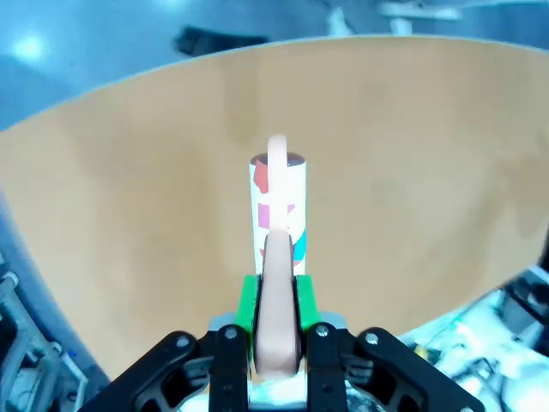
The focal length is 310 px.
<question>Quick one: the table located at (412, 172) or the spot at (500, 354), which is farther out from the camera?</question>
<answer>the spot at (500, 354)</answer>
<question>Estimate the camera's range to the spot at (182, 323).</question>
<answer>~485 millimeters</answer>
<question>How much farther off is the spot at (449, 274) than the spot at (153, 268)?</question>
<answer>~144 millimeters</answer>
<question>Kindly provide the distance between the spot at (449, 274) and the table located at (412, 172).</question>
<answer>~272 millimeters</answer>
